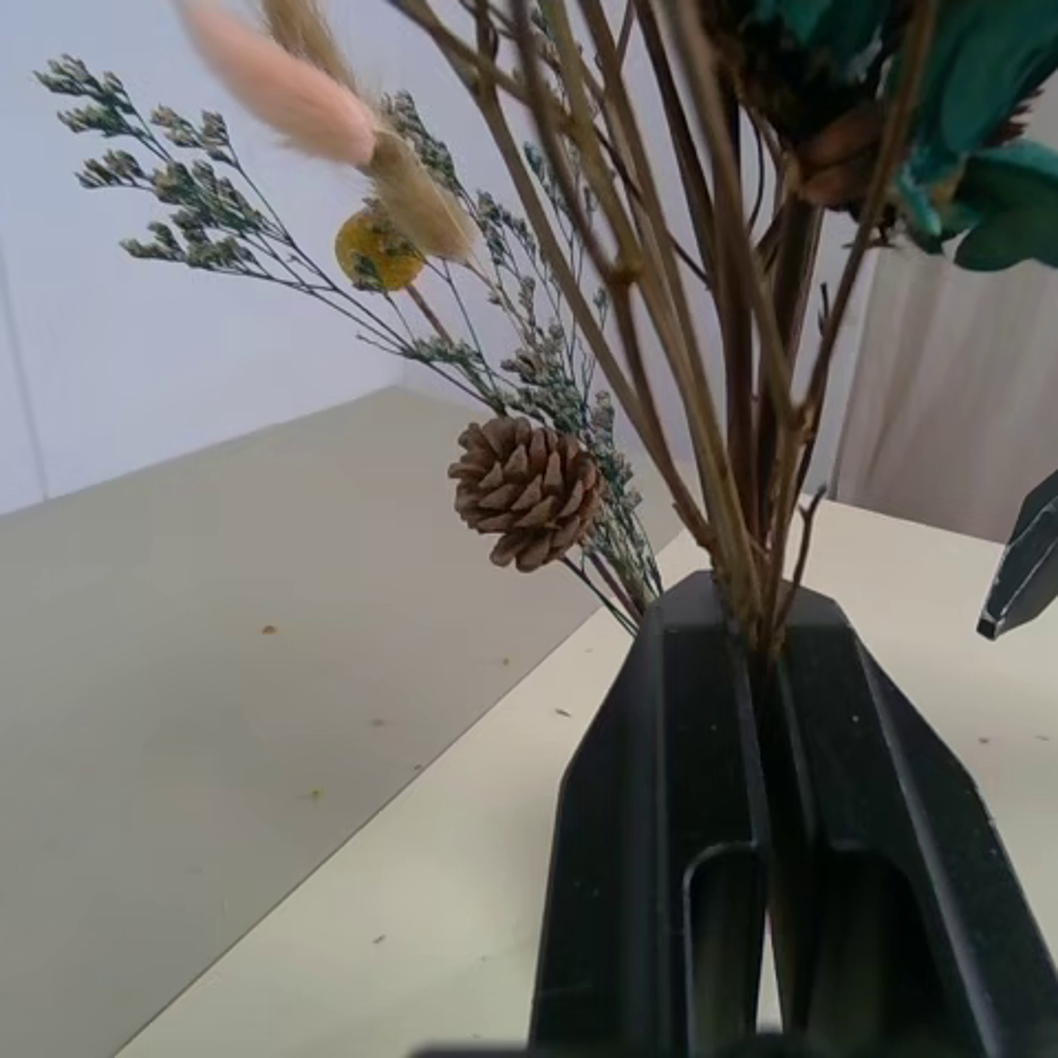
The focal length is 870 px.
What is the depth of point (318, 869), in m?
0.354
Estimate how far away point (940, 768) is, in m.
0.068
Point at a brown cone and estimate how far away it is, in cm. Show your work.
Position in the image: (527, 483)
Endpoints: (482, 426), (569, 548)
Apparent size = sqrt((569 - 482)^2 + (548 - 426)^2) = 150 px
Physical size ≈ 3.6 cm
Distance = focal length * physical size / apparent size = 870 * 3.6 / 150 = 20.9 cm
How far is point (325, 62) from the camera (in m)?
0.179
